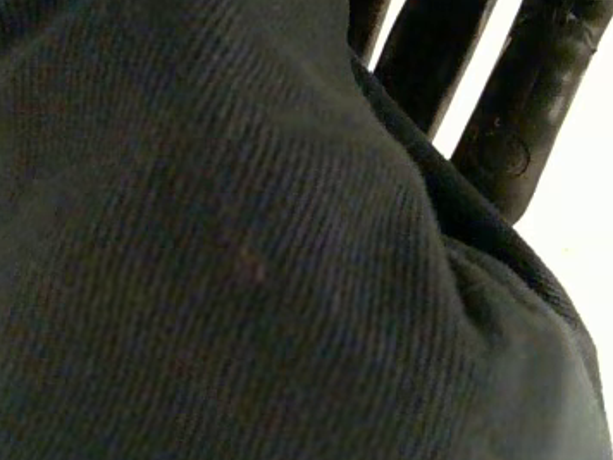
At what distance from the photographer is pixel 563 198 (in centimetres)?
55.5

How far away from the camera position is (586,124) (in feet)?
1.936

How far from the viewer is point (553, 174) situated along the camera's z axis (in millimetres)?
565

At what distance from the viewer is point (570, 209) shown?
550mm

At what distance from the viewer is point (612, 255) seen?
53.3cm
